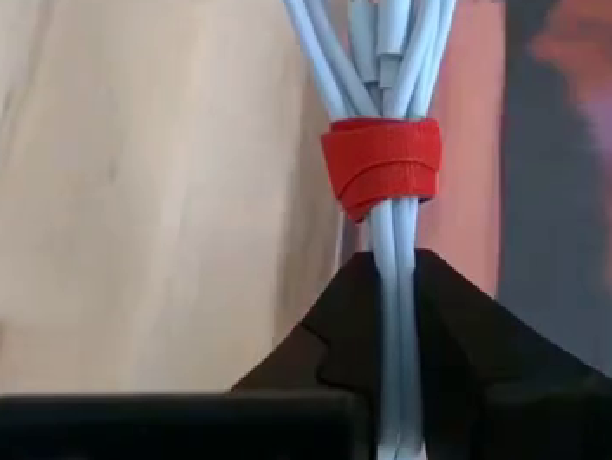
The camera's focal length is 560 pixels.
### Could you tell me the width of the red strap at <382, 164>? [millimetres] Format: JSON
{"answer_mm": 15}

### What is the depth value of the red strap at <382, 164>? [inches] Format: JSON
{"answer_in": 3.8}

